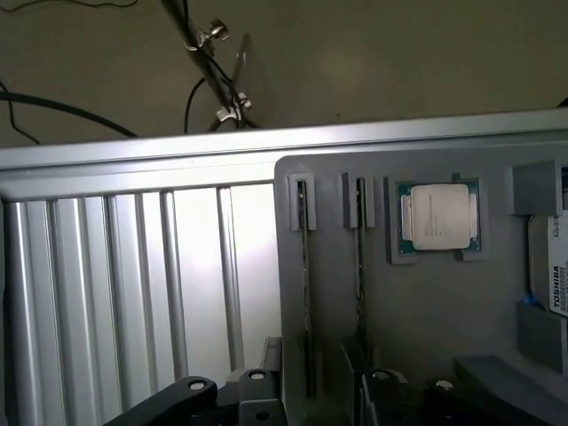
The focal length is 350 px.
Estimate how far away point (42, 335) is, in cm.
24.3
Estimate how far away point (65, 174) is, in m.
0.243
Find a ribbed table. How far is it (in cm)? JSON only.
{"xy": [201, 256], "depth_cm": 24.5}
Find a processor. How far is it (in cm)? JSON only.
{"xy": [440, 216], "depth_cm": 22.3}
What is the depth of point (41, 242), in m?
0.242
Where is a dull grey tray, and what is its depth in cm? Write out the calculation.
Position in the image: (425, 311)
Opposite edges: (280, 284), (526, 268)
Size in the image = √((526 − 280)² + (284 − 268)²) = 247 px
Actual size ≈ 16.9 cm
Distance = focal length × actual size ÷ size in the image = 350 × 16.9 ÷ 247 = 23.9 cm
